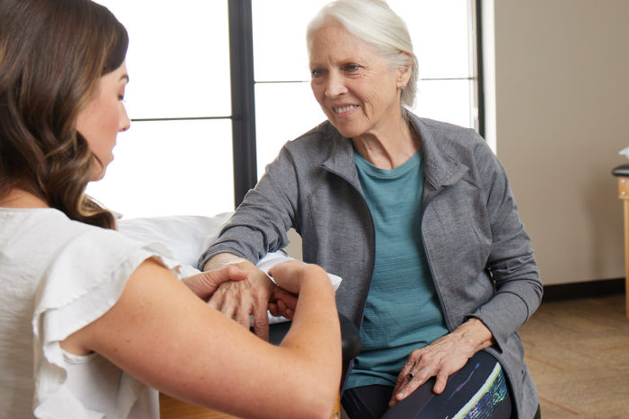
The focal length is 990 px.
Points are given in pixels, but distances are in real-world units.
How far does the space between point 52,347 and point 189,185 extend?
3.40m

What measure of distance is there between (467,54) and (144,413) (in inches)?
150

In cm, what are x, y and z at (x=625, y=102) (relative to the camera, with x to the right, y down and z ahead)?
(147, -50, 463)

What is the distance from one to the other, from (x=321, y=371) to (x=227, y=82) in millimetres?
3380

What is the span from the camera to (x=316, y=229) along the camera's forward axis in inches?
65.0

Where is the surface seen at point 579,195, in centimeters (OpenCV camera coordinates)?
(124, -7, 459)

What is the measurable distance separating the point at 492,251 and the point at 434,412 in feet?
1.14

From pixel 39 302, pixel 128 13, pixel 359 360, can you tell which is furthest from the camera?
pixel 128 13

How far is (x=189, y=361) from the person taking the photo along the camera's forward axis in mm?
810

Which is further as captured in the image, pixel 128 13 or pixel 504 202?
pixel 128 13

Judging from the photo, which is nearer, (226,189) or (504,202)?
(504,202)

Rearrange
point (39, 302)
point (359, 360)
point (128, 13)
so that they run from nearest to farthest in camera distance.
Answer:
point (39, 302)
point (359, 360)
point (128, 13)

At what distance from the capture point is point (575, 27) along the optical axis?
177 inches

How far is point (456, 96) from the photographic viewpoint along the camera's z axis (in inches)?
178

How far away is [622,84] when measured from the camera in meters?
4.61

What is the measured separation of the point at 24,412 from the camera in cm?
84

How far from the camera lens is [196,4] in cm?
410

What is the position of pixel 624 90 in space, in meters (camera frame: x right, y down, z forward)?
(1.46, -0.56, 4.62)

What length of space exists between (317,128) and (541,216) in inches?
116

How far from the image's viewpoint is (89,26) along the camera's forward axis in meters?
0.88

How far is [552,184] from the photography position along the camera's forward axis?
14.9 ft

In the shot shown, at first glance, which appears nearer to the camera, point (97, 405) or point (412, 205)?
point (97, 405)

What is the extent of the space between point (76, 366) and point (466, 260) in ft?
3.05
